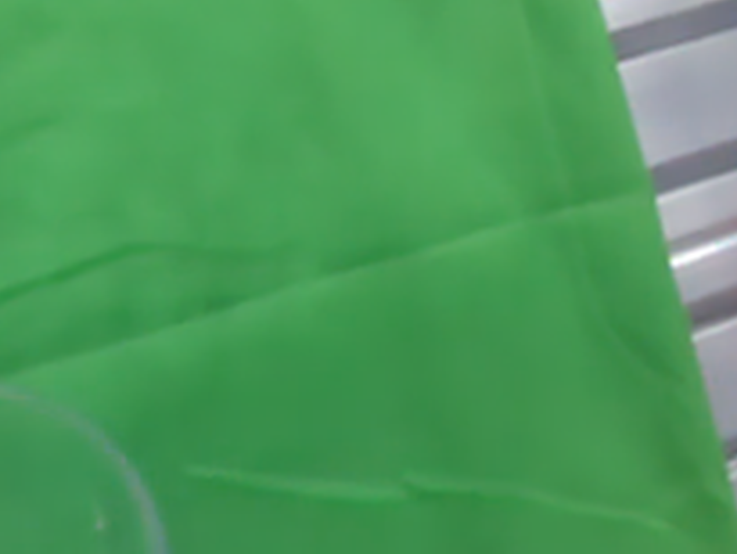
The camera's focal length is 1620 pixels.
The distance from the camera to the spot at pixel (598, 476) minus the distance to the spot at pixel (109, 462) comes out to 7.1cm.
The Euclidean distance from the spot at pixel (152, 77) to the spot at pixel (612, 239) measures 14.1cm.
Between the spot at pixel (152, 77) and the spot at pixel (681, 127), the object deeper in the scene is the spot at pixel (681, 127).
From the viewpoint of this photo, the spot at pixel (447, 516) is 43.7cm away.
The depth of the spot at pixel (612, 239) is 46.4cm.
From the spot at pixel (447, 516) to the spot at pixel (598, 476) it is 4.8cm.
